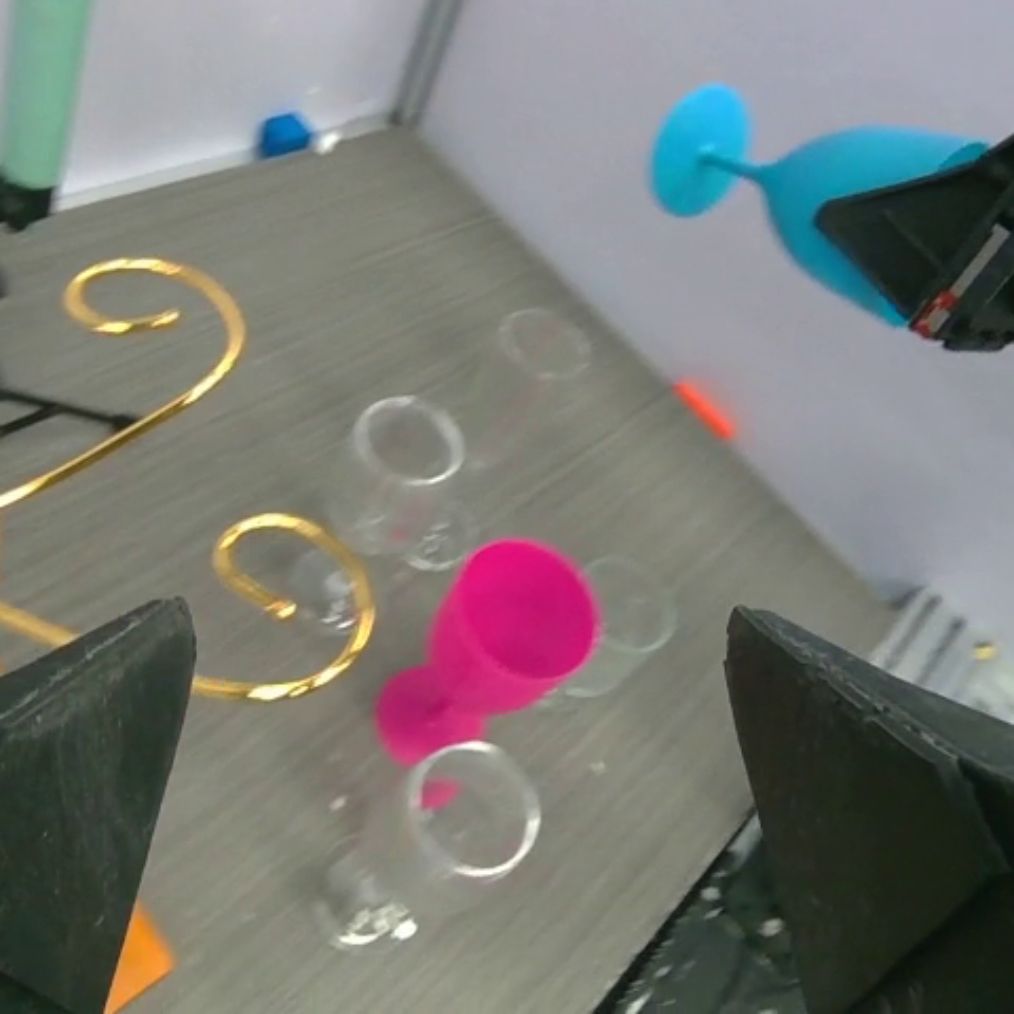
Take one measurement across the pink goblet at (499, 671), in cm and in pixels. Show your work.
Real size: about 6.7 cm
Edges: (432, 628), (539, 697)
Size in pixels = sqrt((539 - 432)^2 + (697 - 628)^2) = 127 px
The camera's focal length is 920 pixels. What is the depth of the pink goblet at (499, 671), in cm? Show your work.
Distance from the camera = focal length * real size / size in pixels = 920 * 6.7 / 127 = 48.5 cm
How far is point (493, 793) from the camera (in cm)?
42.4
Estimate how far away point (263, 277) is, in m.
0.78
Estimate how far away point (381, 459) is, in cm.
51.2
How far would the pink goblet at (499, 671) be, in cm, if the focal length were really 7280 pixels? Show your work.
Distance from the camera = focal length * real size / size in pixels = 7280 * 6.7 / 127 = 384.1 cm
